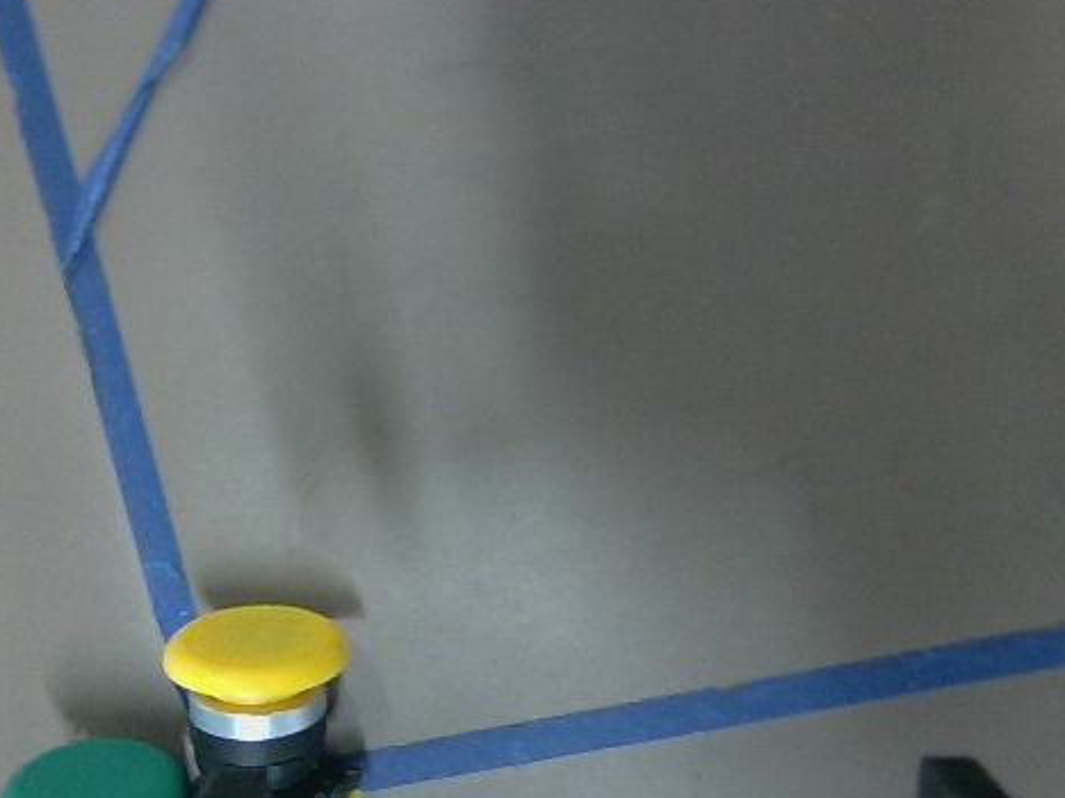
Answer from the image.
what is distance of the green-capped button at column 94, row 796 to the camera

0.236 meters.

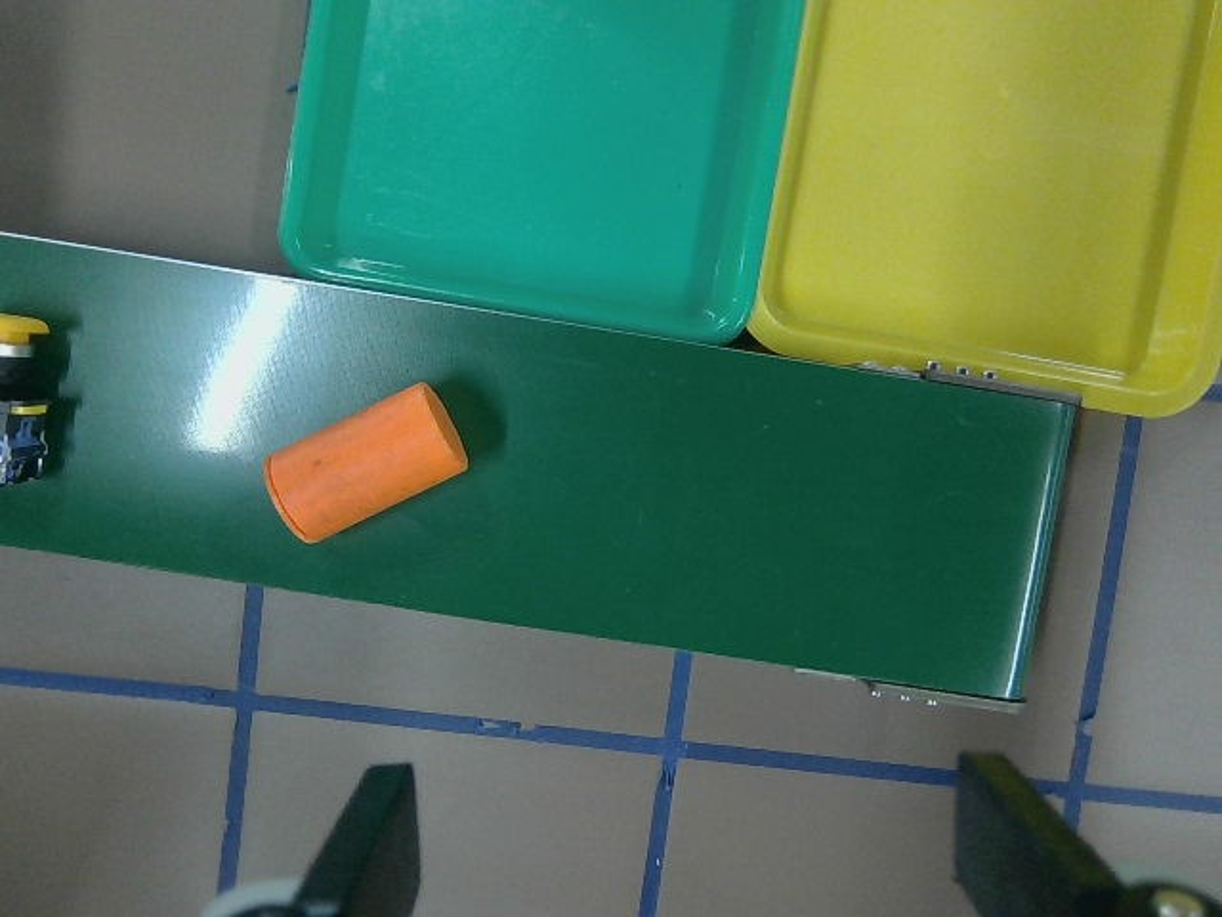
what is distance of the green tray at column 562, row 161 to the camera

0.484 meters.

